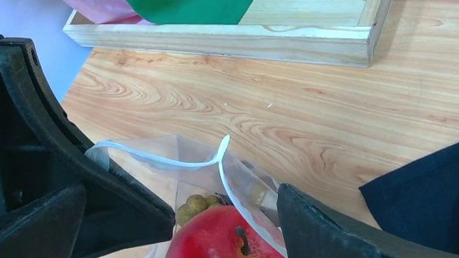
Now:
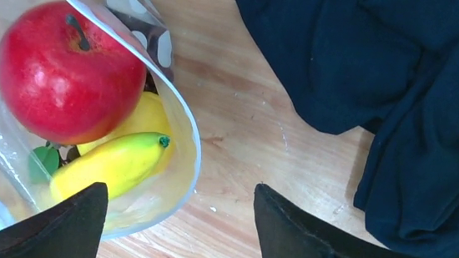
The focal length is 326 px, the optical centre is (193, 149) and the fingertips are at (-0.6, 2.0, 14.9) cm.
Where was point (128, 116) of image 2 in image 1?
out of view
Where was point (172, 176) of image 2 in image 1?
out of view
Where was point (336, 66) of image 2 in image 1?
out of view
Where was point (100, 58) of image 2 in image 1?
out of view
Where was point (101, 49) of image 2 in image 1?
[260, 255]
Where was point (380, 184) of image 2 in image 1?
out of view
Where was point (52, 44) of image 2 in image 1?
[223, 253]
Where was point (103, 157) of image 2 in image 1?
out of view
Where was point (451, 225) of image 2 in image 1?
out of view
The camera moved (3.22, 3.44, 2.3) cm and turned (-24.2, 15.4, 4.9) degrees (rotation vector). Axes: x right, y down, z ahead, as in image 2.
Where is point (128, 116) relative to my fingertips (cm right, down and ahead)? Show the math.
Match in image 1: out of view, so can't triangulate
Depth by eye: about 18.7 cm
Right of the camera = (x - centre x) * depth / focal length = (128 - 193) * 18.7 / 326 = -3.7 cm
Down from the camera = (y - centre y) * depth / focal length = (116 - 149) * 18.7 / 326 = -1.9 cm
Offset = (right, down, depth) - fingertips = (-3.7, -1.9, 18.7) - (-0.6, 2.0, 14.9) = (-3.1, -3.9, 3.8) cm
Is that point where the fingertips would close? no
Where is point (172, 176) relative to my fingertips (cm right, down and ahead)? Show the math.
Match in image 1: out of view, so can't triangulate
Depth by eye: about 19.3 cm
Right of the camera = (x - centre x) * depth / focal length = (172 - 193) * 19.3 / 326 = -1.2 cm
Down from the camera = (y - centre y) * depth / focal length = (176 - 149) * 19.3 / 326 = 1.6 cm
Offset = (right, down, depth) - fingertips = (-1.2, 1.6, 19.3) - (-0.6, 2.0, 14.9) = (-0.6, -0.4, 4.4) cm
Is that point where the fingertips would close? no
